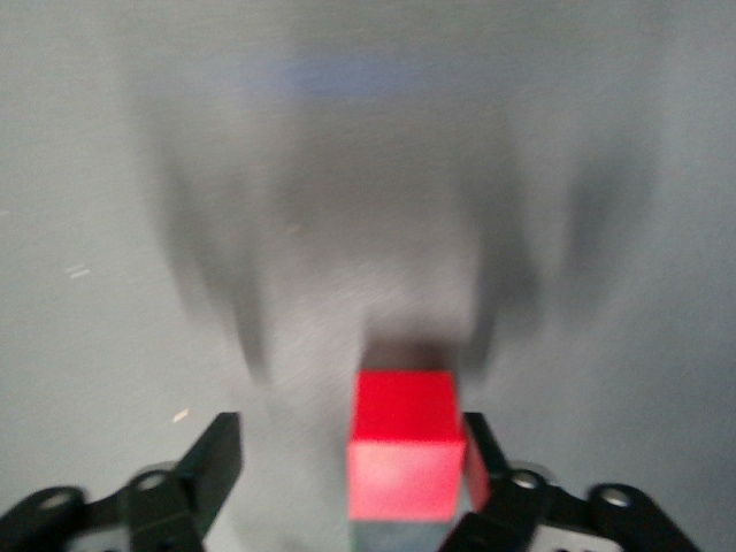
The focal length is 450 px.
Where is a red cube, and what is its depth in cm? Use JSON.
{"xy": [407, 442], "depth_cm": 12.9}
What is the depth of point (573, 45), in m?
0.116
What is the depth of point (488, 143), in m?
0.126
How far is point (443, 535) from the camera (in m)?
0.195
